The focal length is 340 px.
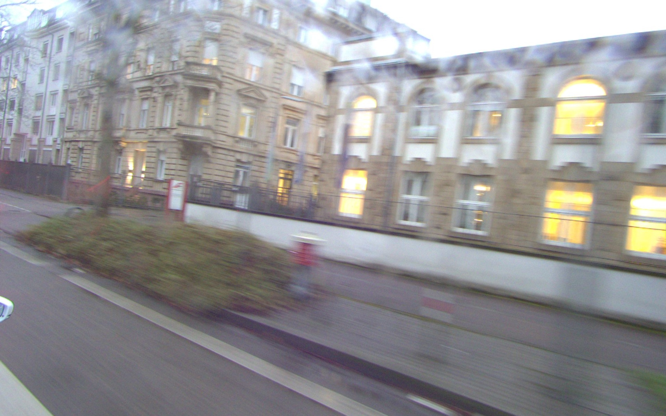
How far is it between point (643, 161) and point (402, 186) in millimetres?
8093

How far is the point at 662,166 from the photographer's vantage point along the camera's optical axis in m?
10.6

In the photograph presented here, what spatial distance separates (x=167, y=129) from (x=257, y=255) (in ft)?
72.6

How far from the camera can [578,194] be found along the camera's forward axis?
1332 cm

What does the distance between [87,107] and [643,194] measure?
130 ft

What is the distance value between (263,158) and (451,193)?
15.0 metres

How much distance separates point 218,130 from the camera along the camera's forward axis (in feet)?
76.3

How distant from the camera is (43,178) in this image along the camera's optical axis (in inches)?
822

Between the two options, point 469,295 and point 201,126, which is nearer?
point 469,295

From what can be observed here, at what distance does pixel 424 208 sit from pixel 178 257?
37.8ft

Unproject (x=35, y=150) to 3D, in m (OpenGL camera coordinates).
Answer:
(-32.11, 6.93, -36.77)

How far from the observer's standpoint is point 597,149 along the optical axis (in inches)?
127

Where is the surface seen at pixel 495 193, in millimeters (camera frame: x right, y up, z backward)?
(6161, 861, -13120)

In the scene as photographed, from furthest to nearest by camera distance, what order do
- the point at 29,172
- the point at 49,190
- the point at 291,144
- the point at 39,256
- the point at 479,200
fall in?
the point at 291,144 > the point at 29,172 > the point at 49,190 > the point at 479,200 > the point at 39,256

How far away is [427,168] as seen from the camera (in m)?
14.5

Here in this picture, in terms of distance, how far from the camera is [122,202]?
20.5 m

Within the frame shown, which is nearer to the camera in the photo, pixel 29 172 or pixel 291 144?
pixel 29 172

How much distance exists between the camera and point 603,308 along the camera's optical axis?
6414 mm

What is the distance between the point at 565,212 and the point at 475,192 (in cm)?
311

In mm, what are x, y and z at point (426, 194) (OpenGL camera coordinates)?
(3997, 959, -14932)

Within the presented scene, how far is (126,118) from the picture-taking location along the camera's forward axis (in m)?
27.0

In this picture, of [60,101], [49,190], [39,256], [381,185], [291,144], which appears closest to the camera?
[39,256]

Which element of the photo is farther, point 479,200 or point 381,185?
point 381,185
